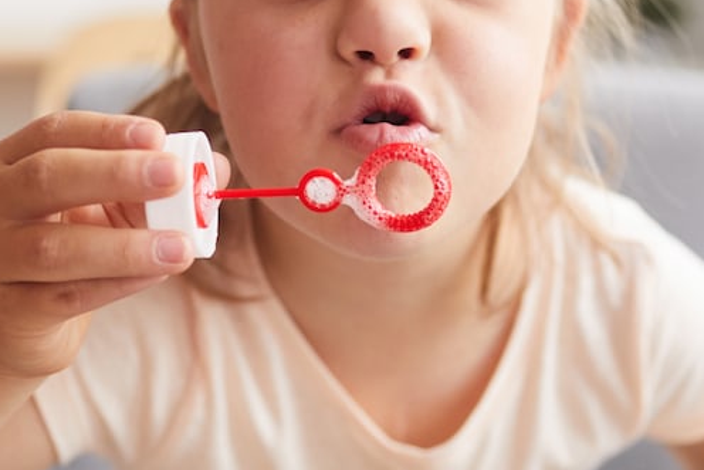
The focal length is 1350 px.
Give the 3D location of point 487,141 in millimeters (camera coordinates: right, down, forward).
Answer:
(43, -30, 425)

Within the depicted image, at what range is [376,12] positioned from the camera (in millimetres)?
378

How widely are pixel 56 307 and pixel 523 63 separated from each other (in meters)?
0.16

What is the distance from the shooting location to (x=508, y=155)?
437mm

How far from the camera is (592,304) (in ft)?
1.93

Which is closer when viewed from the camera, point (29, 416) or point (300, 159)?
point (300, 159)

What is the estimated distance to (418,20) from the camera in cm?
39

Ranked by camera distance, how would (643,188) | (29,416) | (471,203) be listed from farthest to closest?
(643,188) > (29,416) > (471,203)

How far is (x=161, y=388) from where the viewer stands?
57 cm

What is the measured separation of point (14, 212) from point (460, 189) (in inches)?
5.3

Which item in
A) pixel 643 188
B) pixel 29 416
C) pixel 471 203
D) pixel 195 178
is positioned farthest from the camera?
pixel 643 188

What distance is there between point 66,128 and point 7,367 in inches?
3.4

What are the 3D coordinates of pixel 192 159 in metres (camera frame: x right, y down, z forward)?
(-0.04, -0.02, 0.35)

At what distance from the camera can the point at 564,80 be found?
55 cm

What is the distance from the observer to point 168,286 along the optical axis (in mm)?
574

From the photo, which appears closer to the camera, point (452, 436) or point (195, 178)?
point (195, 178)

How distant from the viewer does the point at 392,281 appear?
1.86 feet

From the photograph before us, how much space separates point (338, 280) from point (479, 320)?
0.07 m

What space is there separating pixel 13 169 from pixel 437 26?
0.13 m

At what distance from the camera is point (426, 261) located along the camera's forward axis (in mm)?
554

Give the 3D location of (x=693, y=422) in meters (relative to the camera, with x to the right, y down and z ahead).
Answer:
(0.16, 0.09, 0.61)

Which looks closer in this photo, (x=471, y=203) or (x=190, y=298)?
(x=471, y=203)

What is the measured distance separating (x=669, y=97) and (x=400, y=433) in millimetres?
291
